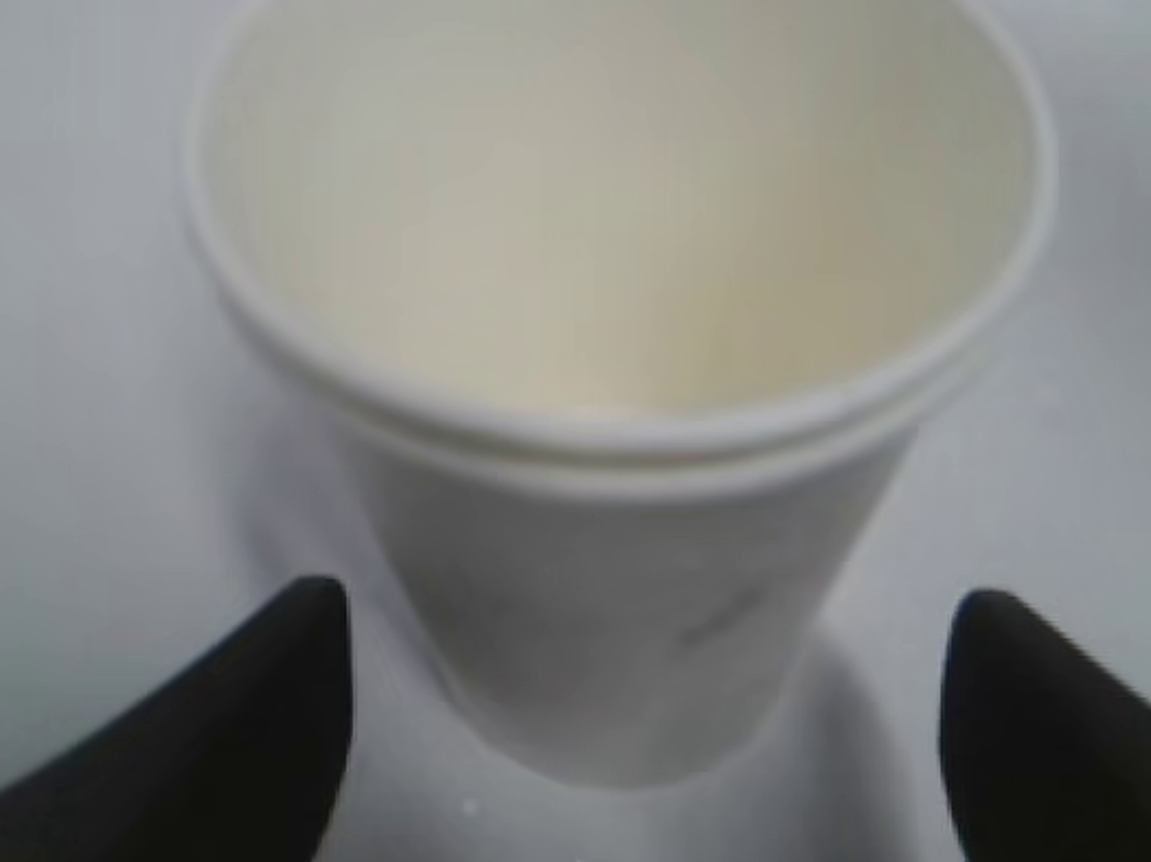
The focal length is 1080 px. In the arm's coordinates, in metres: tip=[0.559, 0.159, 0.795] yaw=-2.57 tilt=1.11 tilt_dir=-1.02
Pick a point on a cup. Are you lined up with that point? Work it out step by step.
Cup: pixel (645, 398)
Going straight down, the gripper lands at: (643, 731)
Offset right in the image ≈ -0.001 m
Offset up in the image ≈ 0.047 m
Image right, in the arm's axes = (cos(yaw), sin(yaw)) = (cos(-2.57), sin(-2.57)) = (-0.841, -0.541)
Image up, in the arm's axes = (-sin(yaw), cos(yaw)) = (0.541, -0.841)
Move = offset right × image right + offset up × image up = -0.001 × (-0.841, -0.541) + 0.047 × (0.541, -0.841) = (0.026, -0.039) m
New position = tip + move = (0.559, 0.159) + (0.026, -0.039) = (0.585, 0.120) m
Length of the move = √(0.026² + (-0.039)²) = 0.047 m
Lined up (within 0.02 m)? 0.047 ≥ 0.02, so no
